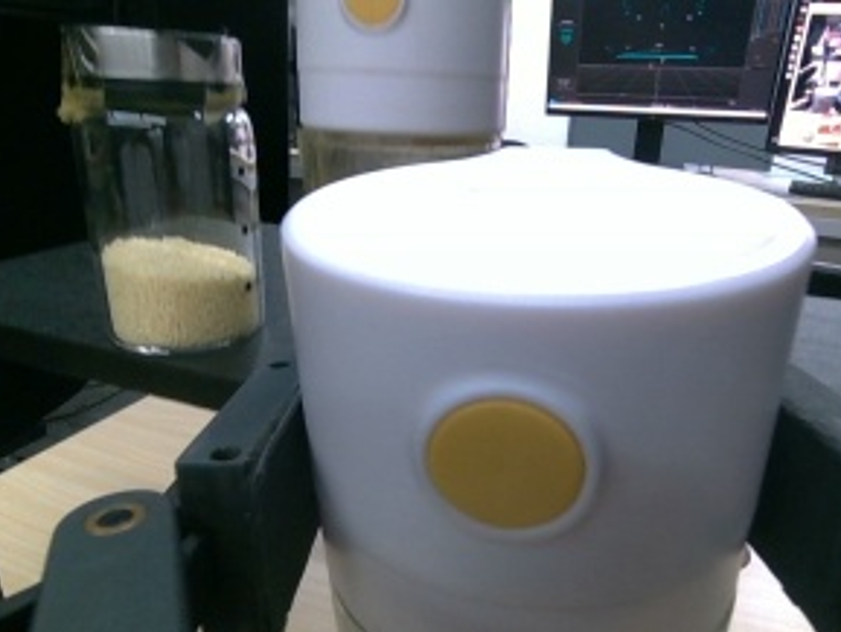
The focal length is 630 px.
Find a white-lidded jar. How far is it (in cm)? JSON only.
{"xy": [548, 292], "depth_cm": 5.3}
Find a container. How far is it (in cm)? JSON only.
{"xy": [152, 88], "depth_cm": 19.3}
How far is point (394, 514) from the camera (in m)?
0.07
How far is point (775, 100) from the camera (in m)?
1.54
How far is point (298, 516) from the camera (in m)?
0.08
